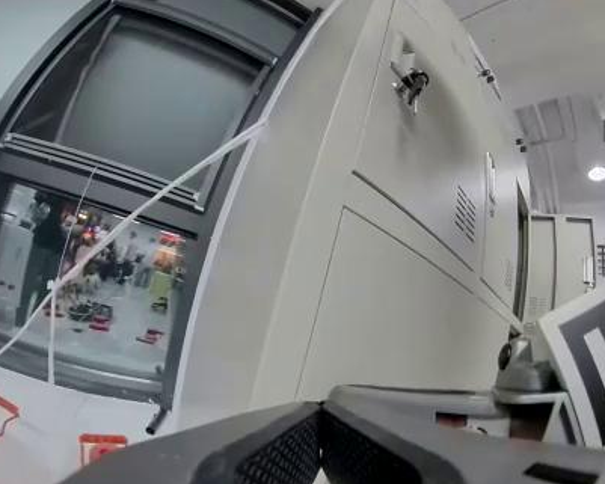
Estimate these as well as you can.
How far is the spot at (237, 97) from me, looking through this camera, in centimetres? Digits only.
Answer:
93.6
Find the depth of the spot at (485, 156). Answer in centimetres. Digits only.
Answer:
36.5
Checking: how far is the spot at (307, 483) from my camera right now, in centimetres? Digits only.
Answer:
6.7
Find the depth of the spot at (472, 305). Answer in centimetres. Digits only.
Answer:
27.6
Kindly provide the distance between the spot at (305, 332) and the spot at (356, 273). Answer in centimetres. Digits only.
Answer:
5.9
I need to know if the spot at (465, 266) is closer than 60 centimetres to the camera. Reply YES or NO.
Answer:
YES
